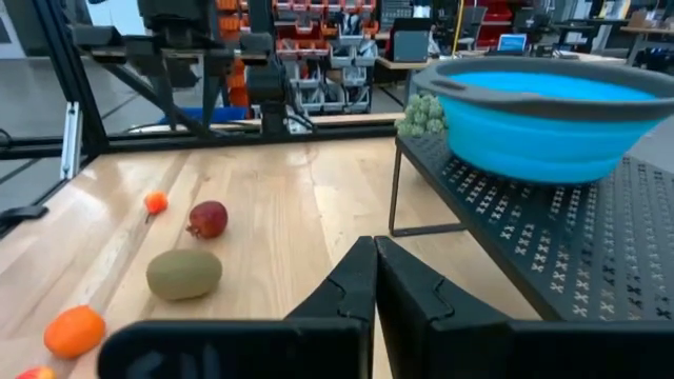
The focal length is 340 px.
Input: Looking at the picture, what's the actual width of the large red-orange fruit at (209, 217) (cm)? Use a full sentence.
Output: Side to side, the width of the large red-orange fruit at (209, 217) is about 4.6 centimeters.
Input: Looking at the picture, what's the actual width of the olive-tan oval fruit at (183, 274) (cm)? Use a full sentence.
Output: Side to side, the width of the olive-tan oval fruit at (183, 274) is about 4.9 centimeters.
Input: Report the depth value at the small orange fruit at (76, 331). [cm] Use a full sentence.
Output: The small orange fruit at (76, 331) appears at a camera distance of 28.7 centimeters.
Input: Given the olive-tan oval fruit at (183, 274) and the large red-orange fruit at (209, 217), return the one closer to the camera. Use a full sentence.
Output: Comparing how far the olive-tan oval fruit at (183, 274) and the large red-orange fruit at (209, 217) are from the camera, the nearer is the olive-tan oval fruit.
